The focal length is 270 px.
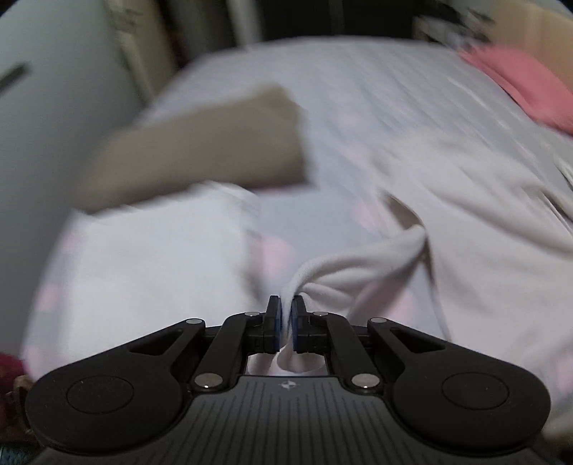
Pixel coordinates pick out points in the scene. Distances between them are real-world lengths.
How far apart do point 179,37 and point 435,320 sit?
387.3 cm

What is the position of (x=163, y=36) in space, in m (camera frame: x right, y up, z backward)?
(-1.178, 1.922, -1.772)

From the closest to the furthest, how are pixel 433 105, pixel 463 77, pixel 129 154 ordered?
pixel 129 154 < pixel 433 105 < pixel 463 77

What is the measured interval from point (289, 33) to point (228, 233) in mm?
2352

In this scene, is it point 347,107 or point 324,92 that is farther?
point 324,92

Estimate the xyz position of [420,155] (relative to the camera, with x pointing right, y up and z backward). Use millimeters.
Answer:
(265, 170, -472)

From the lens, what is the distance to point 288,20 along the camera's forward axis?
5.686ft

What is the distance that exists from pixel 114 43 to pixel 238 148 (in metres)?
1.829

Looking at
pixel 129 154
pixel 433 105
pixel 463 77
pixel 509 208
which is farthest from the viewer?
pixel 463 77

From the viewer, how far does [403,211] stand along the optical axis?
386mm

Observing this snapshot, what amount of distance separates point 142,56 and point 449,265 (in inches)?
87.12

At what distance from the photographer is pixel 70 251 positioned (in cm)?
44.8

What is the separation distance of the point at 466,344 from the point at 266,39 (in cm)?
254.6

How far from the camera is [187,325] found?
90 millimetres

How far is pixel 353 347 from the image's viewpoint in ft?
0.255

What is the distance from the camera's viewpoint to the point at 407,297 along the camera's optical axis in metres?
0.313

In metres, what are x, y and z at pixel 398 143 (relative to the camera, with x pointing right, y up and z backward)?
(0.230, 0.201, -0.500)

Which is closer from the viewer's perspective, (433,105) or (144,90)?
(433,105)

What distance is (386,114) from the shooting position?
0.582 metres

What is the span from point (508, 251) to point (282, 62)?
40.18 inches

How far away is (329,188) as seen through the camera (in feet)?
1.445

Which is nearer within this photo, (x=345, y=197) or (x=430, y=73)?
(x=345, y=197)

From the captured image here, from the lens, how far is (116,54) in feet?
4.091
